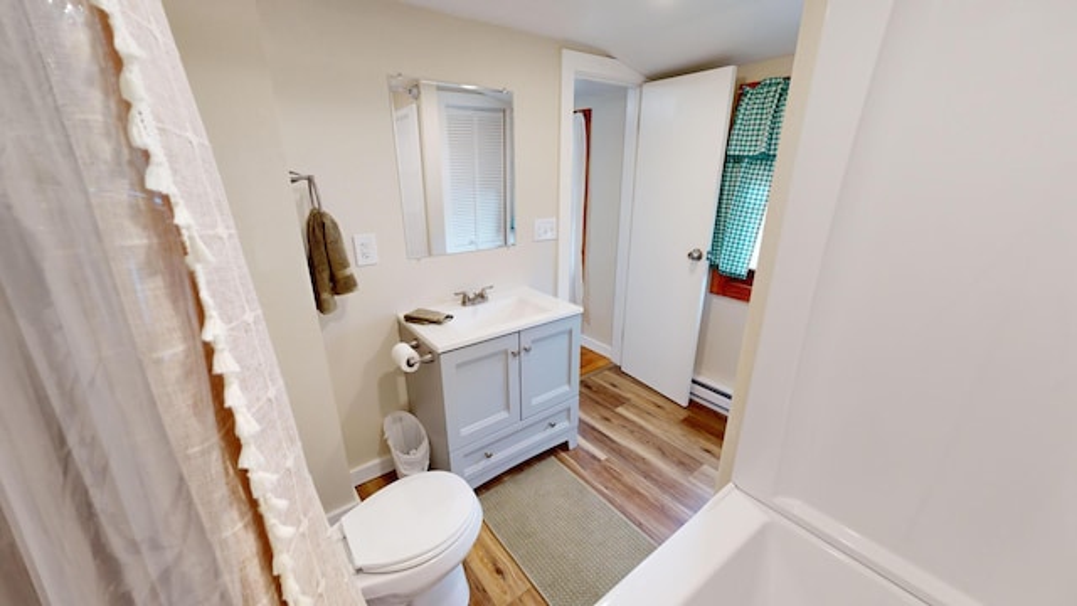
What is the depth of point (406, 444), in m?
1.852
